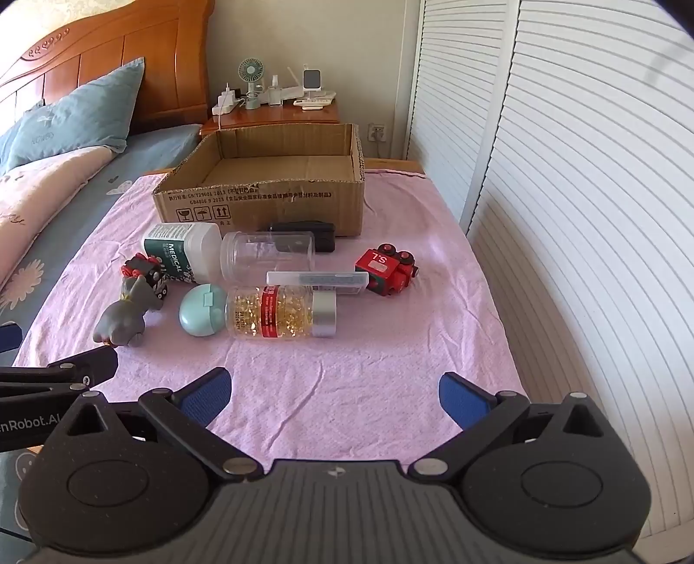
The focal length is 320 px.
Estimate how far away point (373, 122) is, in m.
1.333
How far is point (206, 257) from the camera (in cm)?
30.4
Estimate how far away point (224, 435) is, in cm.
22.4
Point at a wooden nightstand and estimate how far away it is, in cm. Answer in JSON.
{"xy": [287, 112], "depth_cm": 101.0}
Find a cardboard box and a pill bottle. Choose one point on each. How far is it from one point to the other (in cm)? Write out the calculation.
Cardboard box: pixel (280, 185), depth ≈ 33.3 cm
Pill bottle: pixel (266, 312), depth ≈ 25.9 cm
Difference in the image plane ≈ 13.4 cm
Depth difference = 33.3 - 25.9 = 7.4 cm
Distance = √(difference in the image plane² + depth difference²) = √(13.4² + 7.4²) = 15.3 cm
